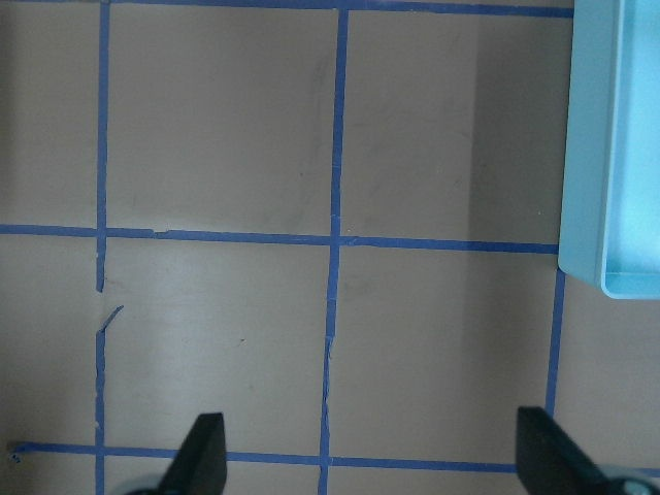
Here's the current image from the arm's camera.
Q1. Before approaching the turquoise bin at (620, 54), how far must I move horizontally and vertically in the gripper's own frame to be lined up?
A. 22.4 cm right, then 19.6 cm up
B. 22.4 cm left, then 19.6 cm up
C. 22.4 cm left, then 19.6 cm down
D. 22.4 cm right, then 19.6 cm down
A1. A.

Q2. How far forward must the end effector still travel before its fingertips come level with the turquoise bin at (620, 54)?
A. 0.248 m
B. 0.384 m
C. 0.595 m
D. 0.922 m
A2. A.

